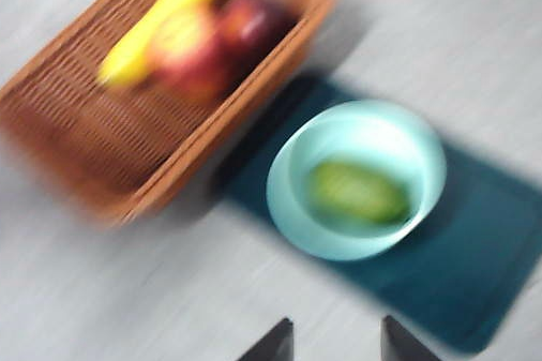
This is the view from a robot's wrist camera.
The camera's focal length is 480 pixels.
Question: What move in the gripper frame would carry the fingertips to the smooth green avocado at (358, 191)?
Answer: In the end effector's own frame, reaching the smooth green avocado at (358, 191) takes a move of 1.6 centimeters to the right, 3.8 centimeters down and 23.1 centimeters forward.

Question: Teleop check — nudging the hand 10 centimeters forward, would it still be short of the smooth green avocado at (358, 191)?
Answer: Yes.

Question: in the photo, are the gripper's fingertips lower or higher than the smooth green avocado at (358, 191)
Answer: In the photo, the gripper's fingertips appear lower than the smooth green avocado at (358, 191).

